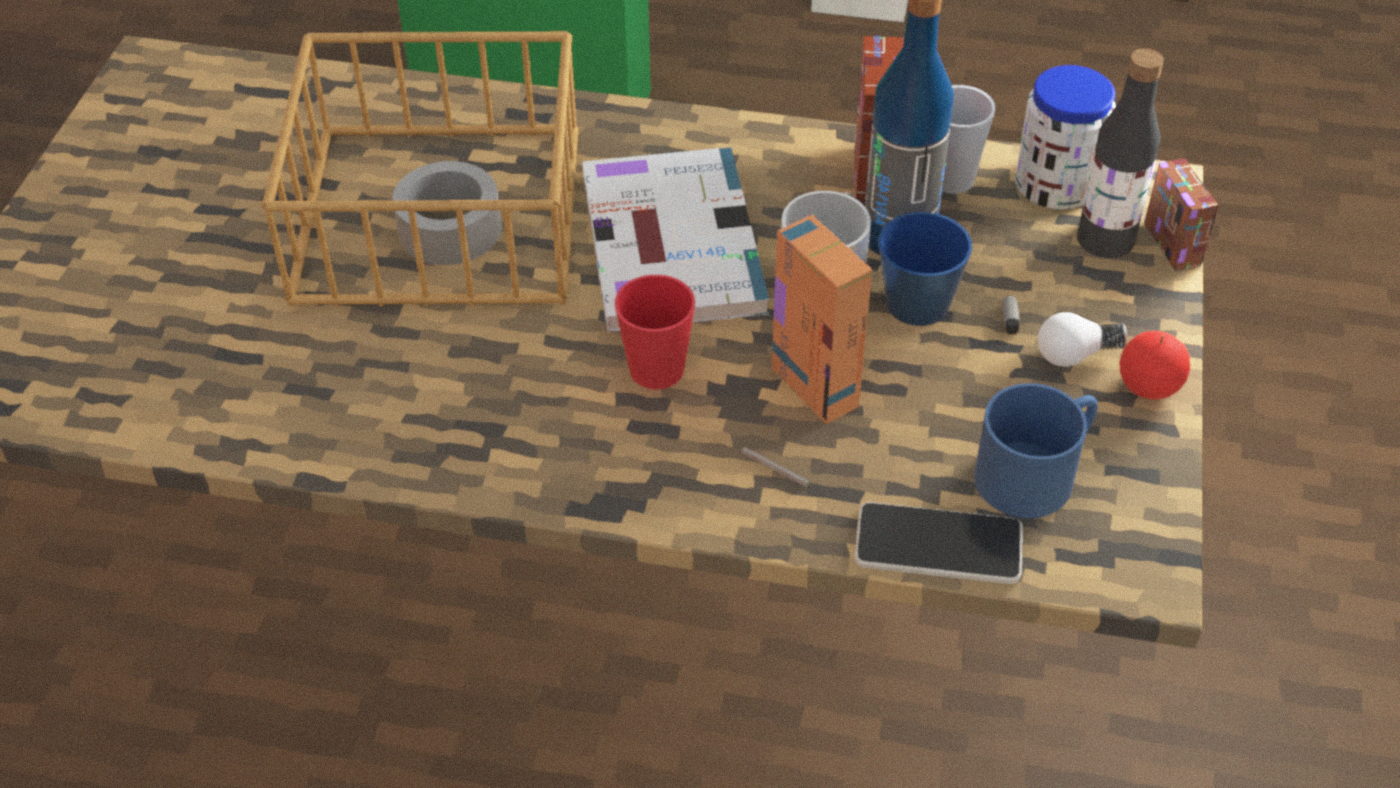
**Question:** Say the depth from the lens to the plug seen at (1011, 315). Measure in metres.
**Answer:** 1.72 metres.

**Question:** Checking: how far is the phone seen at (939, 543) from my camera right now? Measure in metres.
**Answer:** 1.53 metres.

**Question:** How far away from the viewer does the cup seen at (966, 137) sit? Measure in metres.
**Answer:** 1.79 metres.

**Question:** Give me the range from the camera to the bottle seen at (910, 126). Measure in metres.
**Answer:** 1.66 metres.

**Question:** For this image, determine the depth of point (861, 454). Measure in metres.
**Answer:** 1.62 metres.

